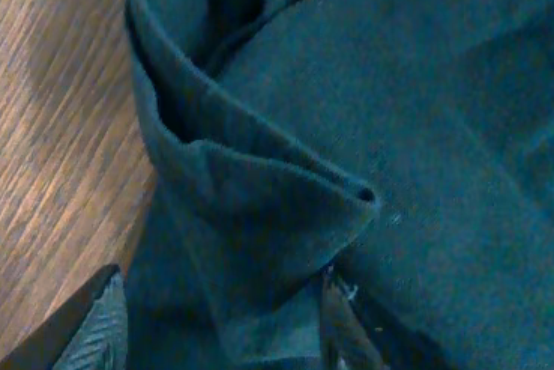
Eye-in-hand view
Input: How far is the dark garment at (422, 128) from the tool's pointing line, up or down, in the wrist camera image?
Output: Up 17 mm.
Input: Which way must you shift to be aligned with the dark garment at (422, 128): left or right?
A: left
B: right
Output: B: right
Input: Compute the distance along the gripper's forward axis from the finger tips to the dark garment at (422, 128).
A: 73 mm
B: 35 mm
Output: B: 35 mm
